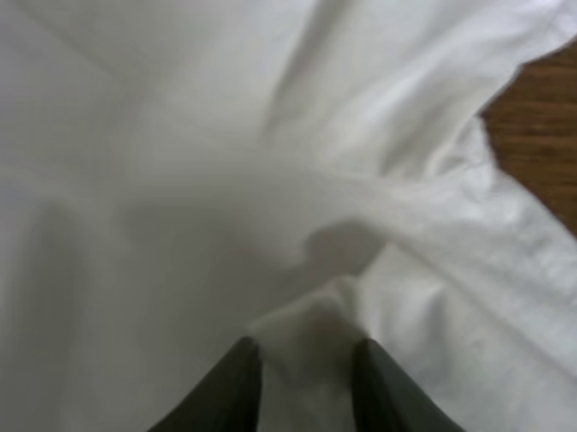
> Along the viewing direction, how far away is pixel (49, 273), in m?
0.113 meters.
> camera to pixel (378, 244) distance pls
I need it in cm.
10.4 centimeters.
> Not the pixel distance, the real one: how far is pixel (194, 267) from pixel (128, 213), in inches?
1.0 inches.
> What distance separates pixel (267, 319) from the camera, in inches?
4.0 inches.
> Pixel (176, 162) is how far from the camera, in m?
0.115 meters.
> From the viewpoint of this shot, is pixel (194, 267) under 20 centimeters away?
Yes.
